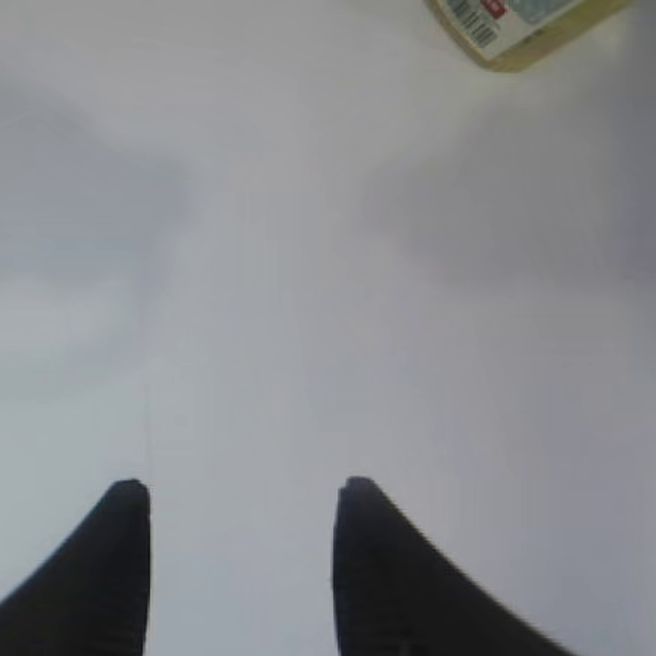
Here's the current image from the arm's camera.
Operator: To point the jaws dead-on at the bottle, how much should they move horizontally and vertically in the tool frame?
Robot: Shift it 8.3 cm to the right and 7.7 cm up.
Operator: How far forward, along the gripper's axis, is the bottle from the tips of the jaws?
Robot: Looks like 15.0 cm.
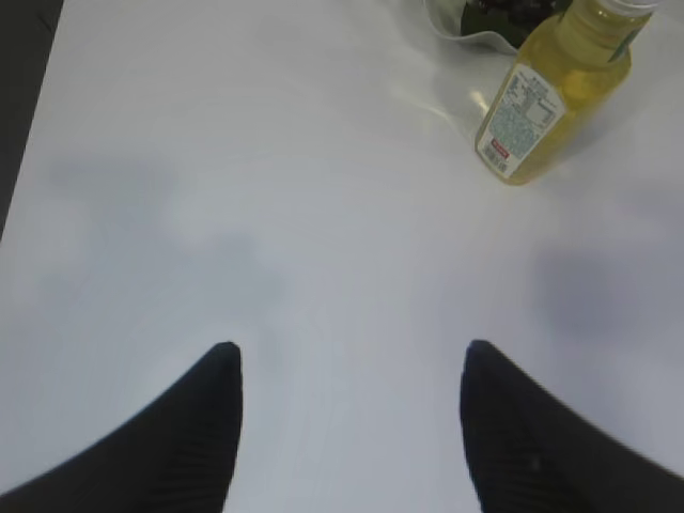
Operator: To point the jaws dead-on at the bottle, how much should they move horizontally and vertically in the tool frame?
Robot: Shift it 12.3 cm to the right and 5.9 cm up.
Operator: How far forward, along the gripper's axis, is the bottle from the tips of the jaws?
Robot: Looks like 20.5 cm.
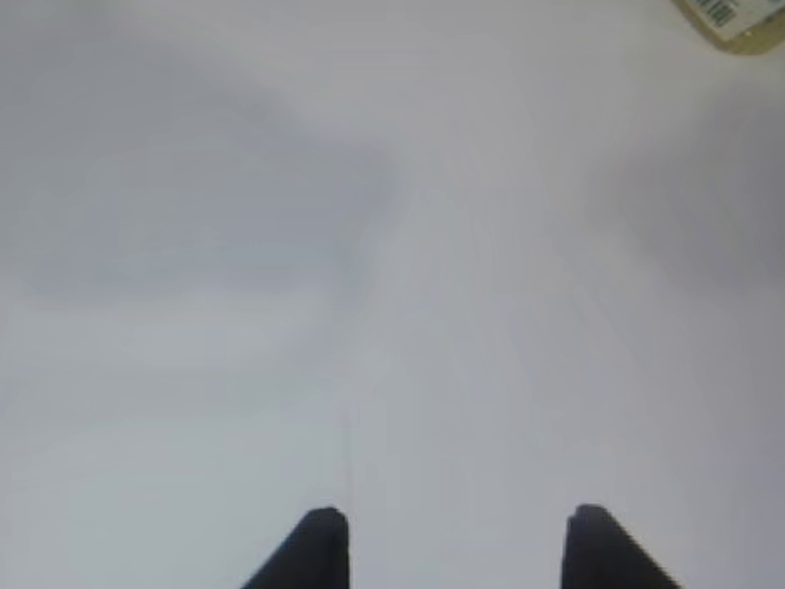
Operator: To point the jaws dead-on at the bottle, how much should they move horizontally and vertically in the tool frame?
Robot: Shift it 8.3 cm to the right and 7.7 cm up.
Operator: How far forward, along the gripper's axis, is the bottle from the tips of the jaws?
Robot: Looks like 15.0 cm.
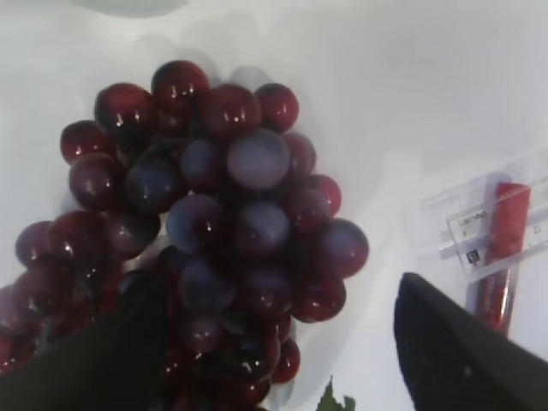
Operator: To point the jaws dead-on at the grape located at (258, 162), how much should they move horizontally and vertically in the tool frame?
Robot: Shift it 0.7 cm to the left and 3.8 cm up.
Operator: How far forward, along the gripper's axis, is the grape located at (258, 162) from the tips of the jaws?
Robot: Looks like 1.3 cm.
